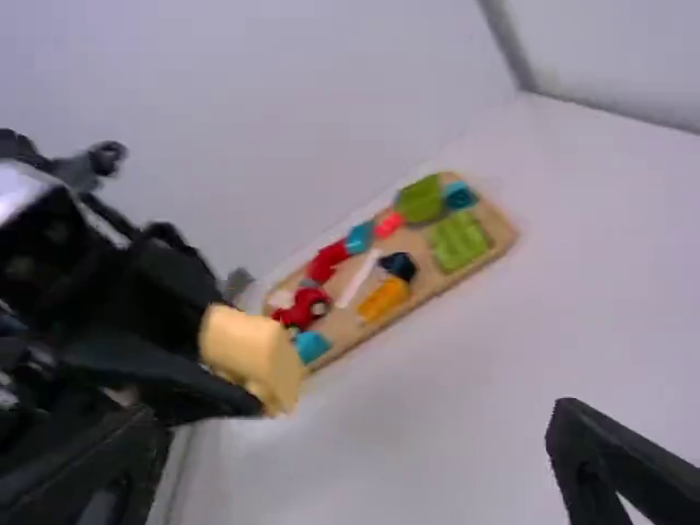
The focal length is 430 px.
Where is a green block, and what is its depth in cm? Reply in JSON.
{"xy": [419, 202], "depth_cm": 57.9}
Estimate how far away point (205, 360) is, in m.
0.175
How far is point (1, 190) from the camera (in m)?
0.147
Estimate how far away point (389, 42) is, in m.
0.710
